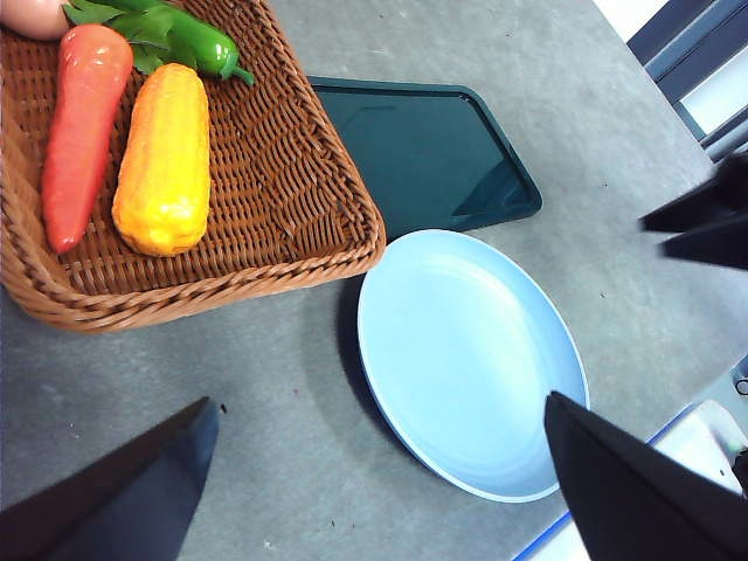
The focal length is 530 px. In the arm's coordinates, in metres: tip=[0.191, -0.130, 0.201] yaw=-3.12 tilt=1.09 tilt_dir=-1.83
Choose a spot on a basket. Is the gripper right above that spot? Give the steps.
Basket: pixel (292, 222)
Where the gripper would land: (208, 557)
Offset right in the picture: about 0.010 m
Offset up in the picture: about 0.197 m
Picture right, in the arm's axes = (cos(yaw), sin(yaw)) = (cos(-3.12), sin(-3.12)) = (-1.000, -0.022)
Picture up, in the arm's axes = (-sin(yaw), cos(yaw)) = (0.022, -1.000)
Move = offset right * picture right + offset up * picture up = 0.010 * (-1.000, -0.022) + 0.197 * (0.022, -1.000) = (-0.006, -0.197) m
New position = tip + move = (0.191, -0.130) + (-0.006, -0.197) = (0.185, -0.327) m
Distance to move = sqrt((-0.006)^2 + (-0.197)^2) = 0.197 m
Lined up (within 0.02 m)? 0.197 >= 0.02, so no
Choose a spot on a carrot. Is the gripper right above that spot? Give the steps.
Carrot: pixel (78, 129)
Where the gripper would land: (208, 557)
Offset right in the picture: about -0.117 m
Offset up in the picture: about 0.186 m
Picture right, in the arm's axes = (cos(yaw), sin(yaw)) = (cos(-3.12), sin(-3.12)) = (-1.000, -0.022)
Picture up, in the arm's axes = (-sin(yaw), cos(yaw)) = (0.022, -1.000)
Move = offset right * picture right + offset up * picture up = -0.117 * (-1.000, -0.022) + 0.186 * (0.022, -1.000) = (0.121, -0.183) m
New position = tip + move = (0.191, -0.130) + (0.121, -0.183) = (0.312, -0.313) m
Distance to move = sqrt(0.121^2 + (-0.183)^2) = 0.219 m
Lined up (within 0.02 m)? 0.219 >= 0.02, so no
